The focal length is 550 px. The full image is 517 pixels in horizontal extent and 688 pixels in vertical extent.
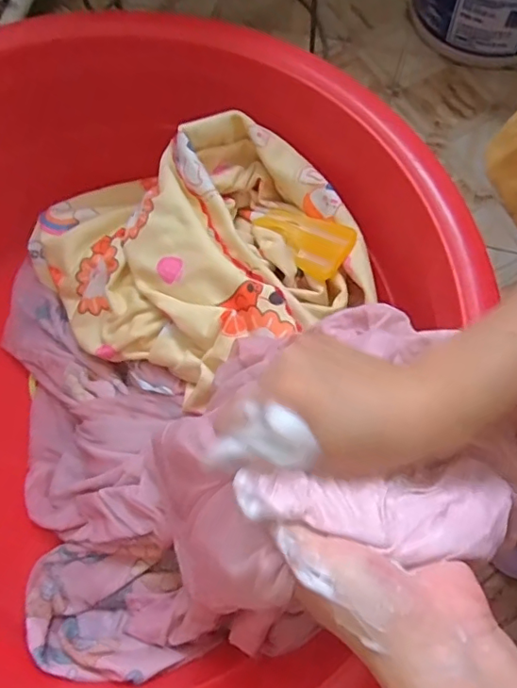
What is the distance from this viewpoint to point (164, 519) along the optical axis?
460 millimetres

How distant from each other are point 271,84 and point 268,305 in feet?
0.729

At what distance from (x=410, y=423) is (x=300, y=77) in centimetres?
38.5

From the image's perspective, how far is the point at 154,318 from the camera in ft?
1.736

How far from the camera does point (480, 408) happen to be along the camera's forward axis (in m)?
0.264

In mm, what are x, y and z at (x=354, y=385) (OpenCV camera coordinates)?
(46, 20, 263)

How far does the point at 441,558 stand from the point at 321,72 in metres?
0.445

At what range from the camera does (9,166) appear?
625 mm

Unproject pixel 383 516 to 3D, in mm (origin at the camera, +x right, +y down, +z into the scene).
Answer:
(60, 82, 260)

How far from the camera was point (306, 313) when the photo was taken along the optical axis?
50.5 centimetres

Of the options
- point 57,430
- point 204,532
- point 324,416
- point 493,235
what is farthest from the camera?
point 493,235

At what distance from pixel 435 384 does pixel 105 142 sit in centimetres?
51.3

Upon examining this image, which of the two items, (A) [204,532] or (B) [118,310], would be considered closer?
(A) [204,532]

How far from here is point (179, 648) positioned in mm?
473

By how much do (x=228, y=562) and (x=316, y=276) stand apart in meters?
0.304

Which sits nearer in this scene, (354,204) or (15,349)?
(354,204)

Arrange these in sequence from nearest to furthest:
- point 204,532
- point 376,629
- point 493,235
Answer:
point 376,629, point 204,532, point 493,235

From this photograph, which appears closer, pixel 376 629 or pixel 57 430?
pixel 376 629

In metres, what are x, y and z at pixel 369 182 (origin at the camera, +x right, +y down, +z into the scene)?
(0.104, -0.152, 0.515)

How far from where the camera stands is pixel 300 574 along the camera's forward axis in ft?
0.795

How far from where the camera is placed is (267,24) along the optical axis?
2.688 feet

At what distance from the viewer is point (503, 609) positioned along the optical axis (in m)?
0.543

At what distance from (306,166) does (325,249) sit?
3.66 inches
